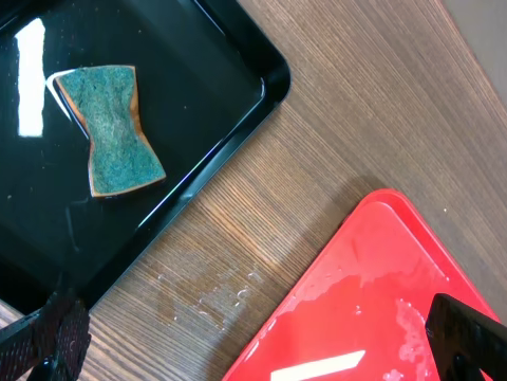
how much to nudge the hand left or right for the black tray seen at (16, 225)
[mm] left 177
Tell me the along-axis distance from the gripper's tips to the black tray. [mm] 142
